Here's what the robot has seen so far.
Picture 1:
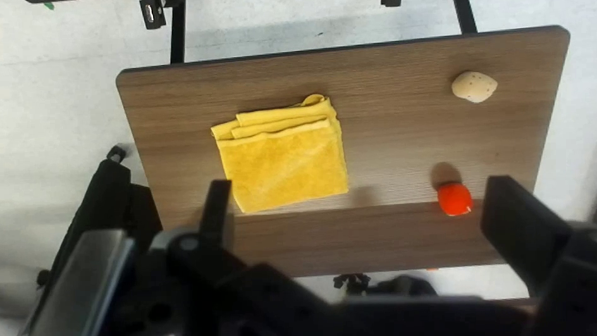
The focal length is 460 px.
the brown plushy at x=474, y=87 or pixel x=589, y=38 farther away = pixel x=589, y=38
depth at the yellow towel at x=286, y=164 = 28 inches
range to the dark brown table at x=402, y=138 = 28 inches
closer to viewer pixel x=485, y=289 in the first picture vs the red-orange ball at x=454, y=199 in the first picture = the red-orange ball at x=454, y=199 in the first picture
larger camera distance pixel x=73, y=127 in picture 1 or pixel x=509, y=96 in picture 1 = pixel x=73, y=127 in picture 1
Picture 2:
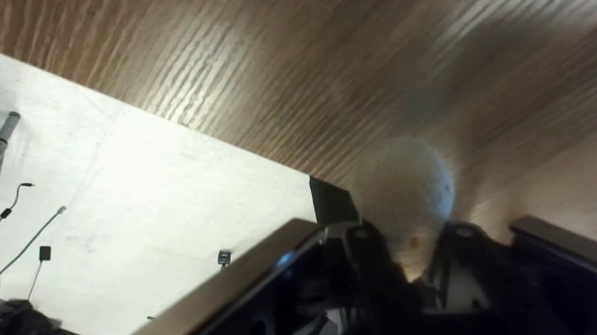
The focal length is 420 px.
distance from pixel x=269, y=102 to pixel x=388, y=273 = 4 inches
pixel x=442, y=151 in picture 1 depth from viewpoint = 29 inches
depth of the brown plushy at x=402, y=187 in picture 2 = 5 inches
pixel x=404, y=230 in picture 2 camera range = 5 inches
